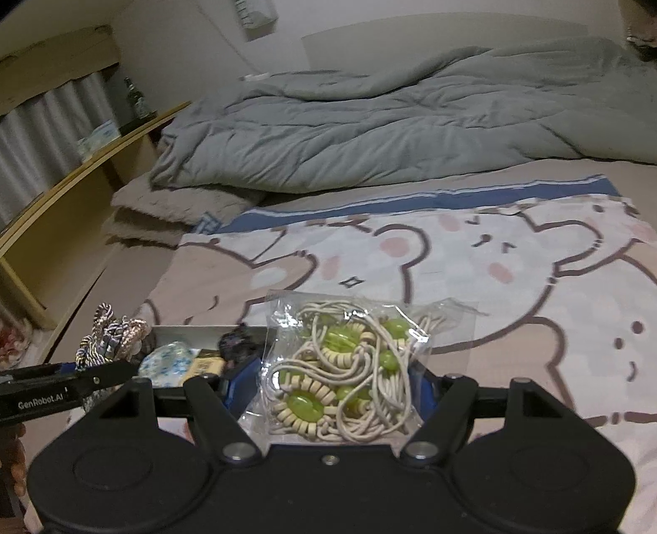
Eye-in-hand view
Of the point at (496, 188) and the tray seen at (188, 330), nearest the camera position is the tray seen at (188, 330).
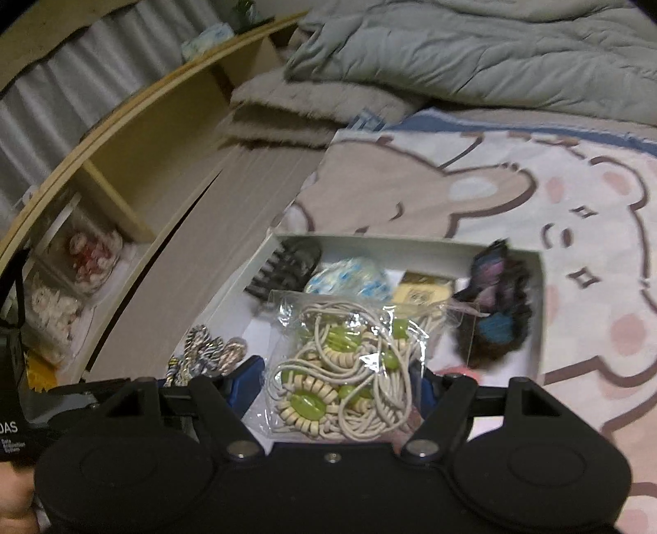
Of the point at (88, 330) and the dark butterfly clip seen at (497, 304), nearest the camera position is the dark butterfly clip seen at (497, 304).
